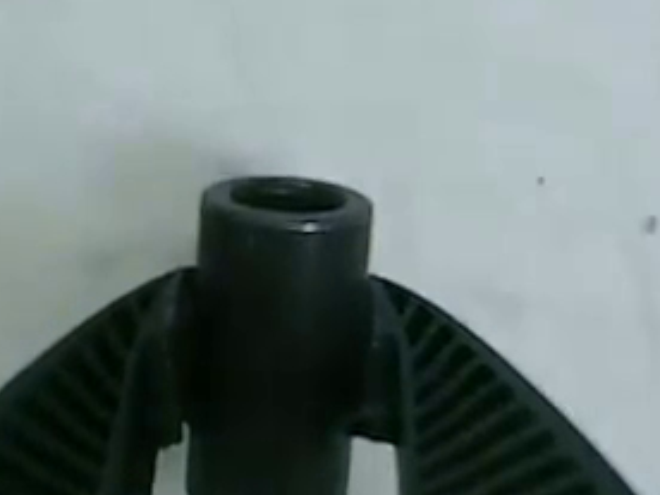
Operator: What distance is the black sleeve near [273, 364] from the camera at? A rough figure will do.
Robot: About 12 cm from the camera.
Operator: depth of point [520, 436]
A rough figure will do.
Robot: Close to 10 cm.
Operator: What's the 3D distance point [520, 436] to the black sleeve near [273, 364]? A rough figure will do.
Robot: Around 3 cm, point to point.
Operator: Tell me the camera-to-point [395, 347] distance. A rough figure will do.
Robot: 12 cm from the camera.
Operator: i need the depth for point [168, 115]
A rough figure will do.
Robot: Close to 13 cm.
